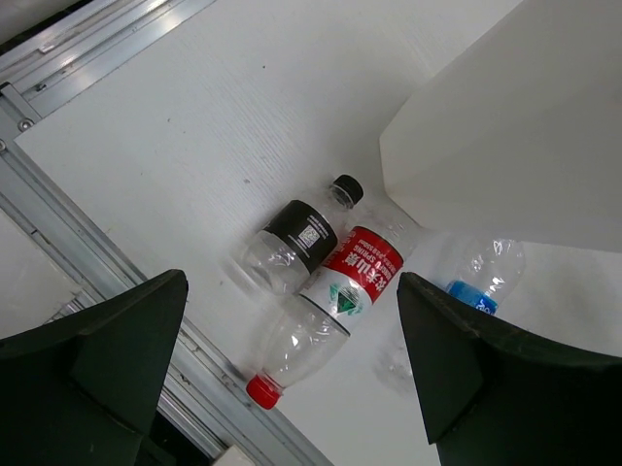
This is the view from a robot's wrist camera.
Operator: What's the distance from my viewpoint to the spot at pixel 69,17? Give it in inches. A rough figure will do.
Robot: 13 inches.
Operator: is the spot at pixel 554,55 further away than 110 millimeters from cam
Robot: Yes.
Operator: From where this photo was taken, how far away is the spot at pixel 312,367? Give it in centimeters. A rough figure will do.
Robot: 36 centimeters.
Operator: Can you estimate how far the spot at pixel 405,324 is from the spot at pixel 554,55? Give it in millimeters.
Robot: 171 millimeters.
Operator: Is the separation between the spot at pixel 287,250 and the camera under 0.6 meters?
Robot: Yes.
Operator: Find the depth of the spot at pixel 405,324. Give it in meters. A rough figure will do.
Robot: 0.14 meters.
